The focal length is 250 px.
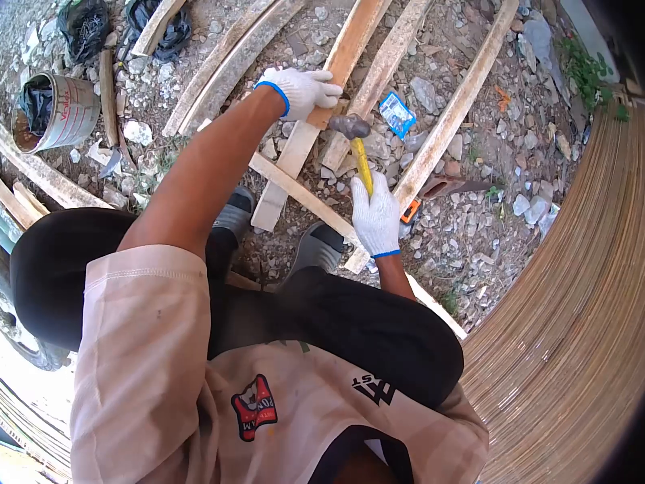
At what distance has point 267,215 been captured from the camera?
528mm

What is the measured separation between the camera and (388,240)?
40.1cm

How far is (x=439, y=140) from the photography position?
530 millimetres

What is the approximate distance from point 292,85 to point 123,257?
0.317 meters

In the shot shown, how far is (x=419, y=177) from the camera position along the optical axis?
1.851 feet

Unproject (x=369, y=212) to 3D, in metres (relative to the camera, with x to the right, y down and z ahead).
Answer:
(0.076, -0.047, 0.397)

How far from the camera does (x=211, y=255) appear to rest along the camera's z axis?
492 millimetres

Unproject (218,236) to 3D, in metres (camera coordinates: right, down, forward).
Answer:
(-0.219, -0.011, 0.490)

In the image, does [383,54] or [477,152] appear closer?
[383,54]

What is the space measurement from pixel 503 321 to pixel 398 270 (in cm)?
70.7

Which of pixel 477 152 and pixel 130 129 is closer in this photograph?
pixel 130 129

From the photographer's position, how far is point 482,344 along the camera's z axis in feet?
2.425

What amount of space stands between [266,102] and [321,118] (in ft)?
0.681

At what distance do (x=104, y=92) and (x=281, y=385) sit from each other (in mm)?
649

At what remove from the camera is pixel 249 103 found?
25.2 centimetres

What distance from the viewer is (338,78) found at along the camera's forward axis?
0.409 metres

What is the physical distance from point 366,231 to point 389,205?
58 mm

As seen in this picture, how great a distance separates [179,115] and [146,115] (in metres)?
0.118

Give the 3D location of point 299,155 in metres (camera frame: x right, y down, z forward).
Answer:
(-0.045, -0.177, 0.487)

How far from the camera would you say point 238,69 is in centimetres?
38.0
